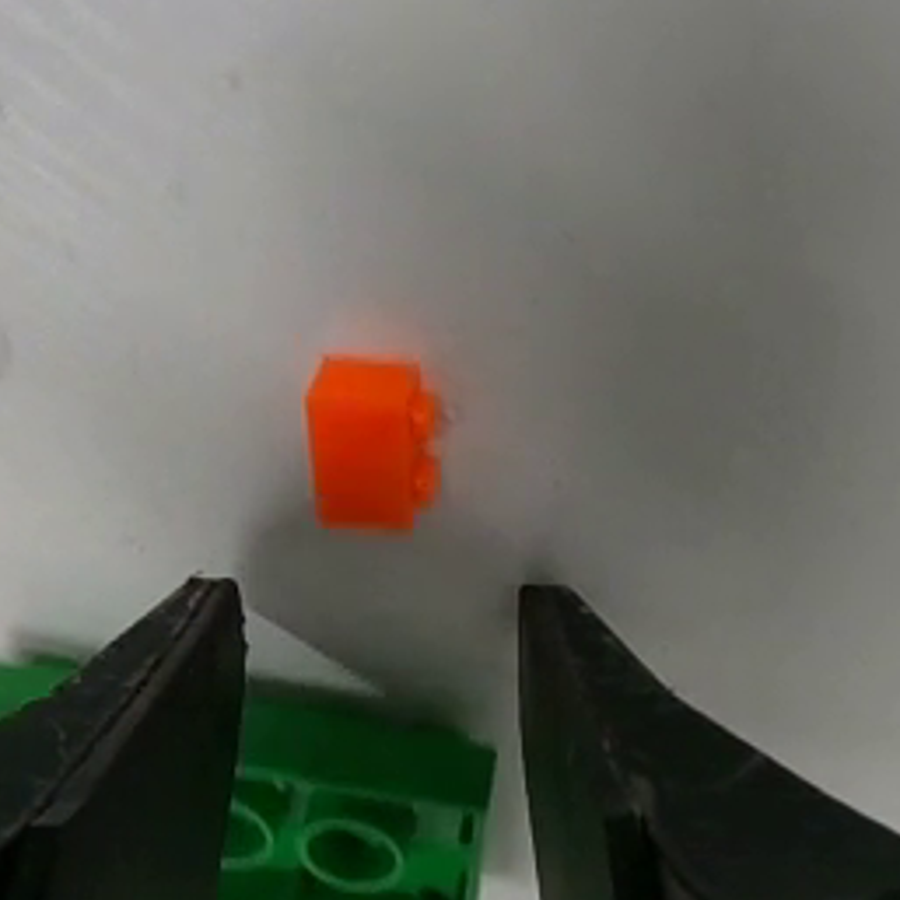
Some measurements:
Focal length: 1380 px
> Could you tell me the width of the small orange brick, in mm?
12mm
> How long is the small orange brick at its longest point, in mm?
17mm
